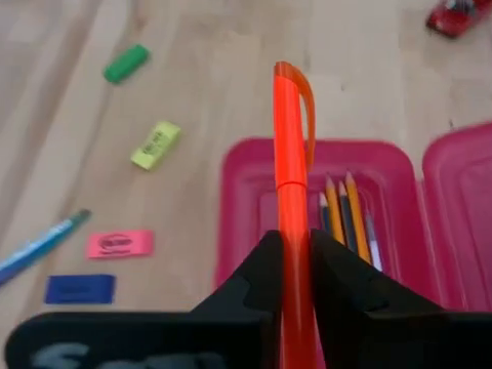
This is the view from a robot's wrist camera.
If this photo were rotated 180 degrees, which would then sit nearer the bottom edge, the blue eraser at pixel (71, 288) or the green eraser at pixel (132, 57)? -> the green eraser
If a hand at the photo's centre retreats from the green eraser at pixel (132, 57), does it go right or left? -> right
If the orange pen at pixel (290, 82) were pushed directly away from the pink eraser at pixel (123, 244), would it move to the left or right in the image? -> right
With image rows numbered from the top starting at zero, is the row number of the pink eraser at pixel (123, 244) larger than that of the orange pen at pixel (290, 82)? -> yes
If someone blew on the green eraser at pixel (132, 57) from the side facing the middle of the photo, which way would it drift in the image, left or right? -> left
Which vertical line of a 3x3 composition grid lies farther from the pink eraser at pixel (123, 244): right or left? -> right
